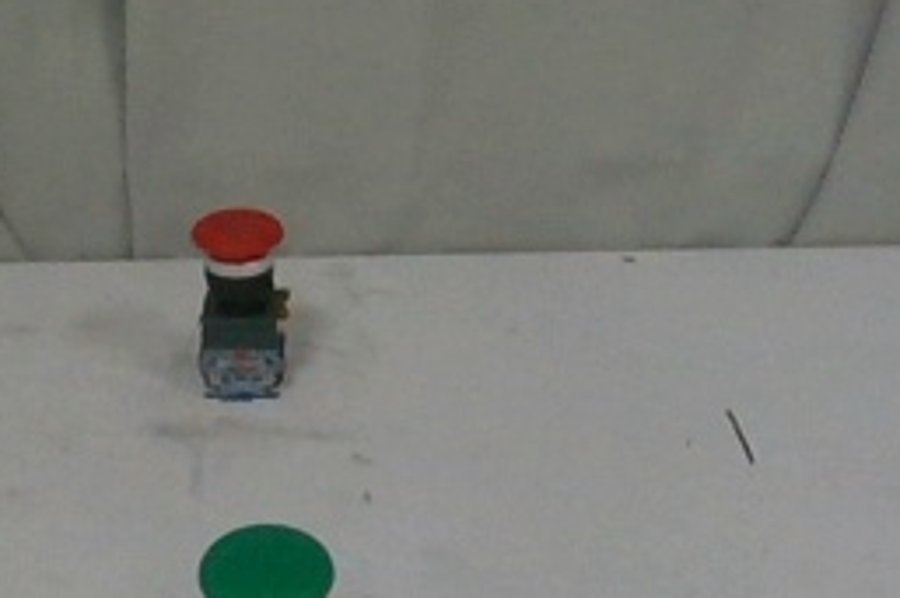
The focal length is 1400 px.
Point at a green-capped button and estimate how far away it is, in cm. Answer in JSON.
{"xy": [264, 571], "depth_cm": 39.2}
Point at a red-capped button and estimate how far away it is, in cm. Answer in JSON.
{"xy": [239, 232], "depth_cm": 57.8}
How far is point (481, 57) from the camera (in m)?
0.64
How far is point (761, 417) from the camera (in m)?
0.58
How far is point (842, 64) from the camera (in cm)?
64.0
